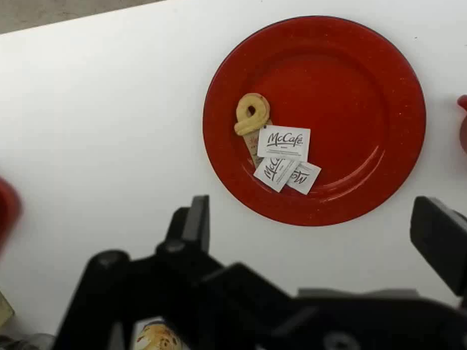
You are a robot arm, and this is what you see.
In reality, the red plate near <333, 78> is 26.2 cm wide.
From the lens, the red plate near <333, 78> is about 43.3 cm away.
